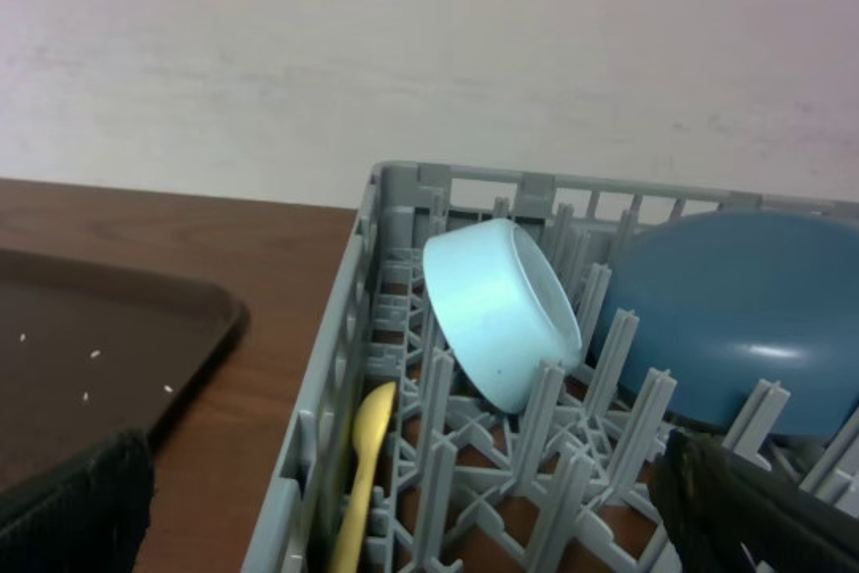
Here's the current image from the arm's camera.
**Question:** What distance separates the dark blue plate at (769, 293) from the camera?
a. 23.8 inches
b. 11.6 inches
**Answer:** b

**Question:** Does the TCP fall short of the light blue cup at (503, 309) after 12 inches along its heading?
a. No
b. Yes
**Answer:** a

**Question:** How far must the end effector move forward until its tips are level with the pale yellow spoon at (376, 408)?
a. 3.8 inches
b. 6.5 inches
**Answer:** b

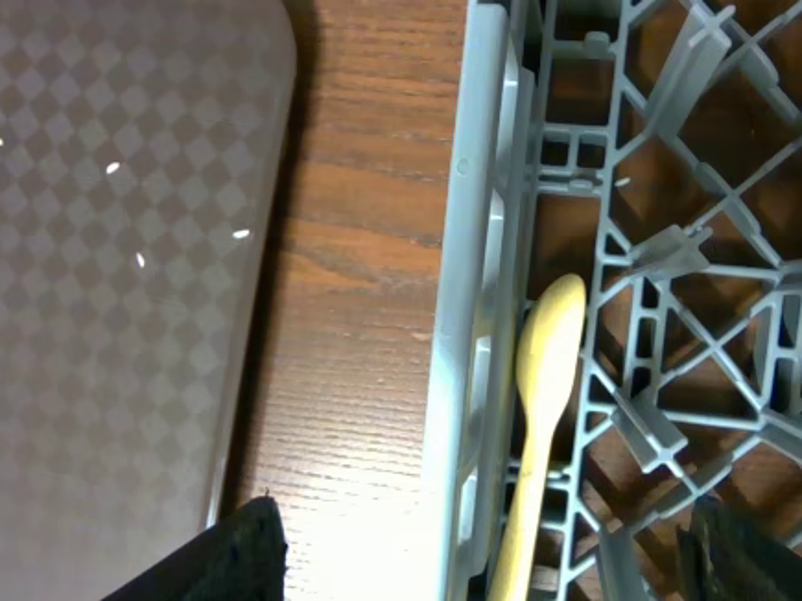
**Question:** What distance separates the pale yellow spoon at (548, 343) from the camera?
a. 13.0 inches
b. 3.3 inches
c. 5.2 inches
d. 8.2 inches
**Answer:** d

